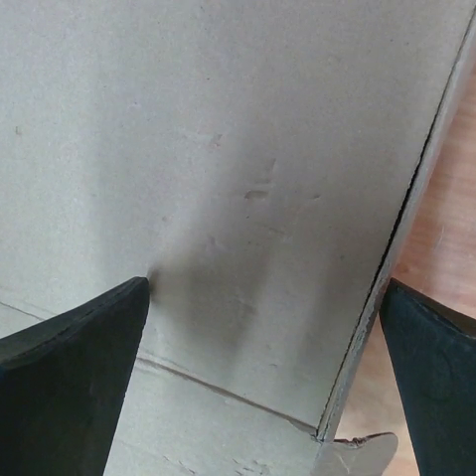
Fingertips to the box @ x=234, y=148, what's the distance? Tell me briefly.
5.7 cm away.
